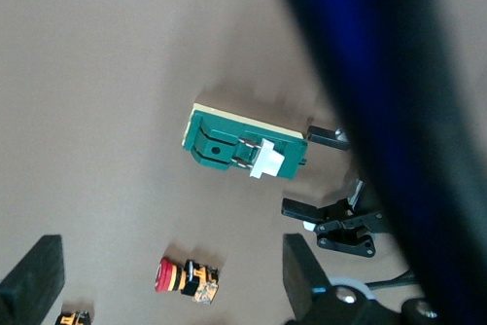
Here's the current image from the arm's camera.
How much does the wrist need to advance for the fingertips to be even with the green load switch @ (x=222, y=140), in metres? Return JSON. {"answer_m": 0.191}
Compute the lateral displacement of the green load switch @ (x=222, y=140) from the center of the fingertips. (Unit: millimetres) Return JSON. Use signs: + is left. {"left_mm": -35}
